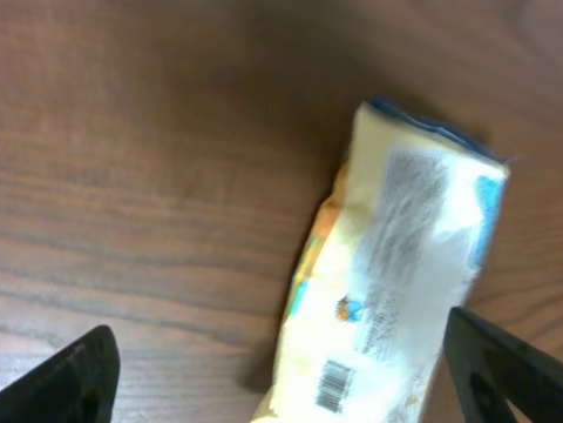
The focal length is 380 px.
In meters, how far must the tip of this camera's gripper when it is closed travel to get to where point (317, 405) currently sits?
0.142

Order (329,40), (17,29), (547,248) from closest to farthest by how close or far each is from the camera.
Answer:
(17,29)
(329,40)
(547,248)

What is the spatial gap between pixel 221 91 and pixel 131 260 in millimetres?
110

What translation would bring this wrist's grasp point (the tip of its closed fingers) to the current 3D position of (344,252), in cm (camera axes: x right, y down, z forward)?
(3.9, -1.1, 12.7)

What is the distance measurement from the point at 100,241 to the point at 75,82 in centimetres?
8.5

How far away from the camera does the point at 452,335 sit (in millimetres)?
85

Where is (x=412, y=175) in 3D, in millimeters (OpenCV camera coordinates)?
(77, -21, 225)

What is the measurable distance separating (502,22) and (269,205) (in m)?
0.244

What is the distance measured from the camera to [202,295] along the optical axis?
0.739 feet

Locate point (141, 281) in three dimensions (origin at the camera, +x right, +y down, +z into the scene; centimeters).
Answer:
(-7.9, 3.9, 21.2)

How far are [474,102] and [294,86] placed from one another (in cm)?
15.1

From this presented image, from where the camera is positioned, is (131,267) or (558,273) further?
(558,273)

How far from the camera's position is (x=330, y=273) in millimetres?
221

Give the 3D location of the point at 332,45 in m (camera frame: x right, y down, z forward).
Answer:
(0.034, -0.109, 0.250)

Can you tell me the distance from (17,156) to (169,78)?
89 mm

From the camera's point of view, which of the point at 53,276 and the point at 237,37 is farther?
the point at 237,37

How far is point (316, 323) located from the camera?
0.219m

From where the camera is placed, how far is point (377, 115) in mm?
226

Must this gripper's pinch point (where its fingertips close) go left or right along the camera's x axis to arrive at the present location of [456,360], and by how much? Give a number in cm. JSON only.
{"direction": "right", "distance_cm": 4.1}

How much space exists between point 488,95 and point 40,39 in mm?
308

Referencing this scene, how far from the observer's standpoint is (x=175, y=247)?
0.219 m

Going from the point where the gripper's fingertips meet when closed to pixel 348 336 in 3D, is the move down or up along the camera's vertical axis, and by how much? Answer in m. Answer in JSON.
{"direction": "down", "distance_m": 0.037}

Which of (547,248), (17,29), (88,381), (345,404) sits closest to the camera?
(88,381)

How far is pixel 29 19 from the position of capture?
7.38 inches

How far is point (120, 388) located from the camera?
0.211 metres

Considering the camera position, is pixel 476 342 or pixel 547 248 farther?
pixel 547 248

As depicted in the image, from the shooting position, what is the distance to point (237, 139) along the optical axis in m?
0.229
